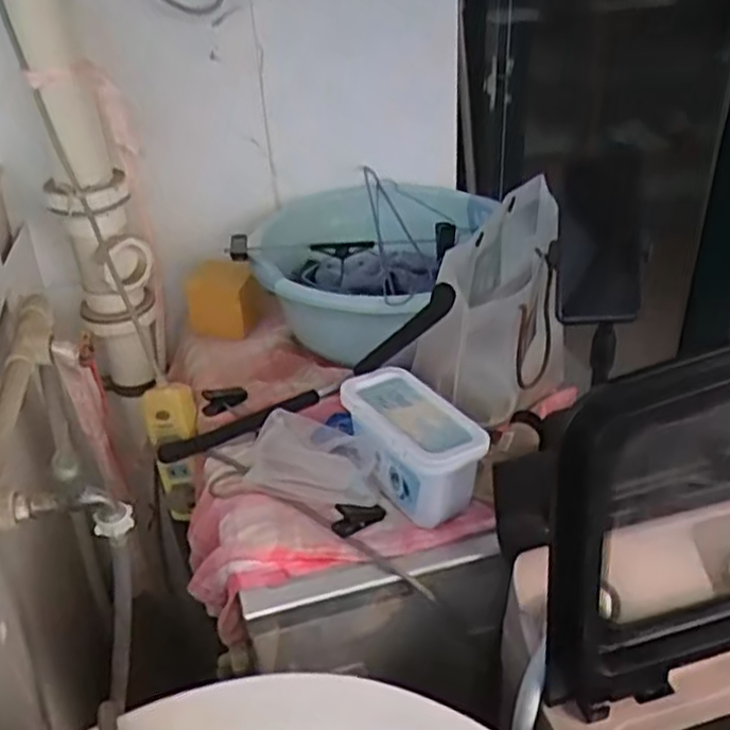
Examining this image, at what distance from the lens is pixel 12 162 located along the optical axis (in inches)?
40.72

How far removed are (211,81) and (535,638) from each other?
0.845m

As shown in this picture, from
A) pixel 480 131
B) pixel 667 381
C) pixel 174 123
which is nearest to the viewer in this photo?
pixel 667 381

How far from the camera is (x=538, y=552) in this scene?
0.700m

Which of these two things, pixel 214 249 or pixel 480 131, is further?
pixel 480 131

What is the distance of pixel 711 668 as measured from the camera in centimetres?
68.2

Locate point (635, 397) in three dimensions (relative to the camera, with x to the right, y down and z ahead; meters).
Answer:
(0.190, 0.023, 0.531)

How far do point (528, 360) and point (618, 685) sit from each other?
1.172 feet

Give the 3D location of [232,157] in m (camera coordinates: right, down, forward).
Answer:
(-0.197, -0.310, 1.128)

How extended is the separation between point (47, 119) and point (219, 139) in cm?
24.7

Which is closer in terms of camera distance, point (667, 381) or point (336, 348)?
point (667, 381)

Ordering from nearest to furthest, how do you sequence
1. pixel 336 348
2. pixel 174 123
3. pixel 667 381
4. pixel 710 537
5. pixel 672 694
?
pixel 667 381 → pixel 672 694 → pixel 710 537 → pixel 336 348 → pixel 174 123

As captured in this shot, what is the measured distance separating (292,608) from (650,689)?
0.329 metres

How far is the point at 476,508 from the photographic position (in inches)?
30.23

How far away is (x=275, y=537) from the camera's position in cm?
75.8

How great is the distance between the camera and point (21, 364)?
88.1cm

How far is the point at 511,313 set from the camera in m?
0.717

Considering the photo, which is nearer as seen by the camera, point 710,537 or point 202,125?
point 710,537

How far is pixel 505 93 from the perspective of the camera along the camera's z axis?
1515mm

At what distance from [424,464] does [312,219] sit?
0.558 metres

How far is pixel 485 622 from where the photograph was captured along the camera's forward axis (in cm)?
78.0

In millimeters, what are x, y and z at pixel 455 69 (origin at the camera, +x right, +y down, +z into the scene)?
(137, -446, 1138)

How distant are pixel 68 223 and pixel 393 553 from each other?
0.631m
